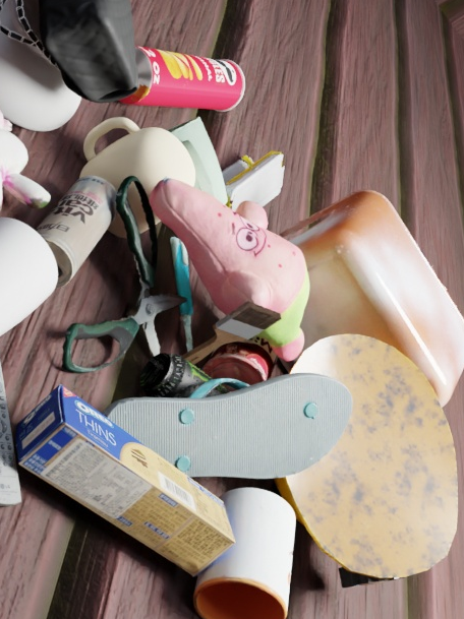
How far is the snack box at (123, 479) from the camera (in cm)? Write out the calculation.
Opposite edges: (26, 415), (226, 550)
Physical span across the view ≈ 20.2 cm
Apparent span = √((226 − 26)² + (550 − 415)²) = 241 px
Focal length ≈ 930 px
Distance = focal length × physical span / apparent span = 930 × 20.2 / 241 = 78.0 cm
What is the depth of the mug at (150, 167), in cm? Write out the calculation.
Opposite edges: (115, 116), (193, 186)
Physical span across the view ≈ 11.0 cm
Apparent span = √((193 − 115)² + (186 − 116)²) = 105 px
Distance = focal length × physical span / apparent span = 930 × 11.0 / 105 = 97.4 cm
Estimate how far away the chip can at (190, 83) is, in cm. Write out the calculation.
Opposite edges: (139, 75), (245, 90)
Physical span across the view ≈ 13.5 cm
Apparent span = √((245 − 139)² + (90 − 75)²) = 107 px
Distance = focal length × physical span / apparent span = 930 × 13.5 / 107 = 117.3 cm
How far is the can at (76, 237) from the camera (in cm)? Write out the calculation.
Opposite edges: (116, 189), (58, 269)
Physical span across the view ≈ 9.4 cm
Apparent span = √((116 − 58)² + (269 − 189)²) = 99 px
Distance = focal length × physical span / apparent span = 930 × 9.4 / 99 = 88.3 cm
